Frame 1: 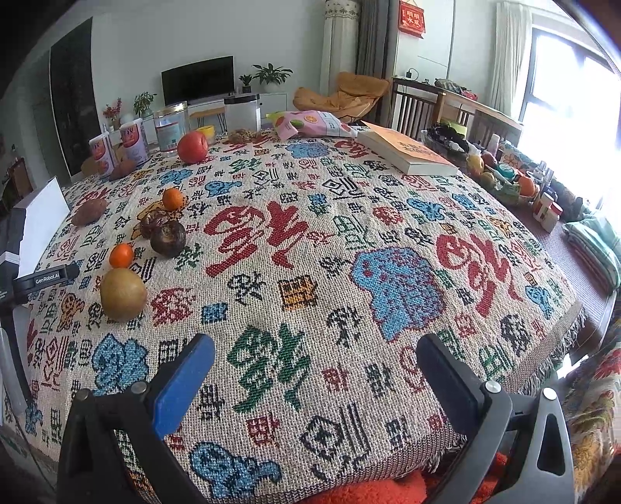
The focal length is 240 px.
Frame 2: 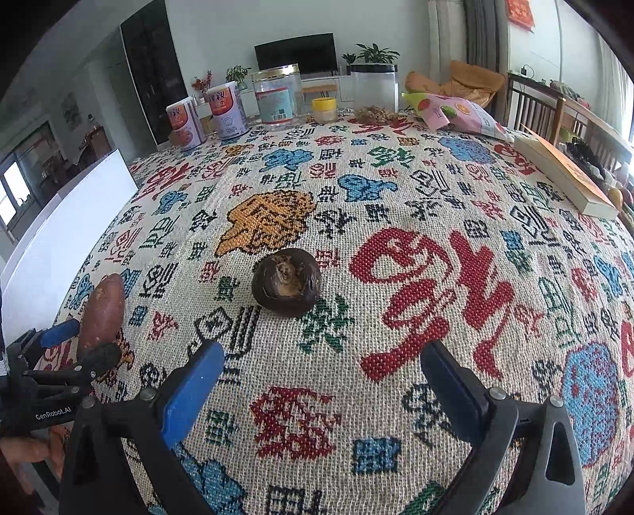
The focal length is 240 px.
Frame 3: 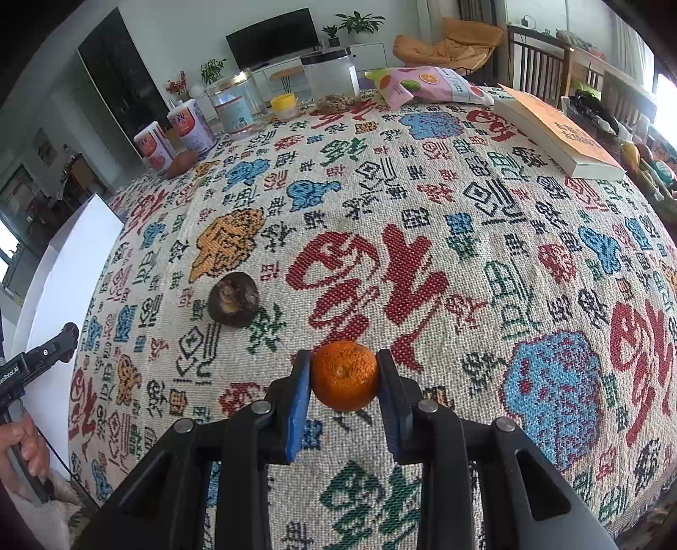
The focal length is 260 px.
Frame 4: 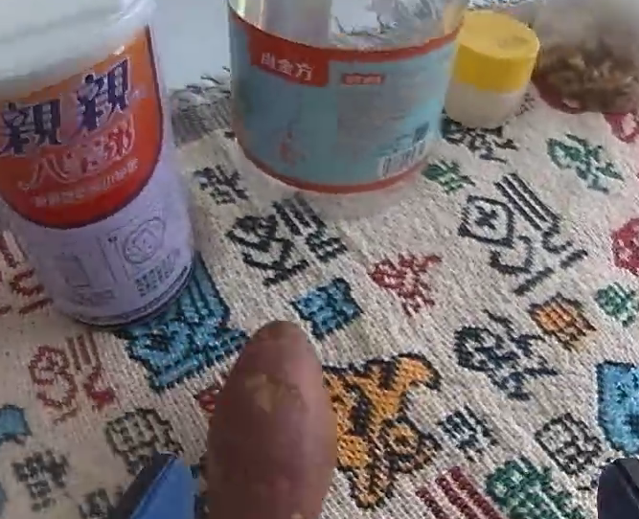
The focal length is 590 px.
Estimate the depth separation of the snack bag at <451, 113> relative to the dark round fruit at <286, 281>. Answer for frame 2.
about 161 mm

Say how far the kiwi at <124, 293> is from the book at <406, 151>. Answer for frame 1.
about 479 mm

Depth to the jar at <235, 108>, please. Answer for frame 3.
about 342 mm

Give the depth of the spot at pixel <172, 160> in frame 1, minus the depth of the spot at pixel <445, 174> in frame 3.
199 mm

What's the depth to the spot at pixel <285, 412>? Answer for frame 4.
about 148 mm

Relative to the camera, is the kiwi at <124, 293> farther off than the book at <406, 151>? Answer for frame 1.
no

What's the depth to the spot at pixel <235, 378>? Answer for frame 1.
about 150 mm

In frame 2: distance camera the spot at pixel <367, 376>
about 121 mm

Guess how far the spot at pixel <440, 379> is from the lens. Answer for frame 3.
about 144 mm

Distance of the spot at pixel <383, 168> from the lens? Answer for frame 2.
about 256 mm

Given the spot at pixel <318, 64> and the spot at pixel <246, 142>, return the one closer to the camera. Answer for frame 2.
the spot at pixel <246, 142>

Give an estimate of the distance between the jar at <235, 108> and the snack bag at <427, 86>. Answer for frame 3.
about 323 mm

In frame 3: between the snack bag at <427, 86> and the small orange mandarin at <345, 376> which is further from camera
the snack bag

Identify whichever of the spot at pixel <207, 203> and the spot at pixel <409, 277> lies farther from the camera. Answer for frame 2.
the spot at pixel <207, 203>

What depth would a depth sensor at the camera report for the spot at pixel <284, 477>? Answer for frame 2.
about 89 mm

